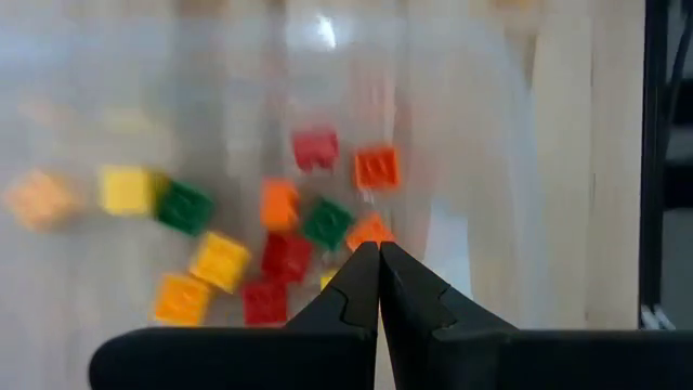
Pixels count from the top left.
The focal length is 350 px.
### Splitting the picture with one vertical line so the yellow cube @ column 222, row 260 and the orange block @ column 371, row 231 land on different sides, which side gets the yellow cube @ column 222, row 260: left or right?
Left.

### Suppose I rotate this shot 90° clockwise to make it portrait. Will the yellow cube @ column 222, row 260 sit lower or higher in the frame than the orange block @ column 371, row 231?
Higher.

### If I want to set a napkin beside the small yellow block @ column 184, row 293 on the side facing the green block @ column 328, row 222, which side of the small yellow block @ column 184, row 293 is that in the image, left or right?
Right.

### Scanning upward from the bottom edge of the image, which of the green block @ column 328, row 222 or the small yellow block @ column 184, row 293 do you hit first?
The small yellow block.

### If the arm swaps the places of the small yellow block @ column 184, row 293 and the green block @ column 328, row 222, which way does the green block @ column 328, row 222 travel in the image, right or left?
Left.

### If someone viewed this photo upside down, would the green block @ column 328, row 222 look lower than the small yellow block @ column 184, row 293 to them?
Yes.

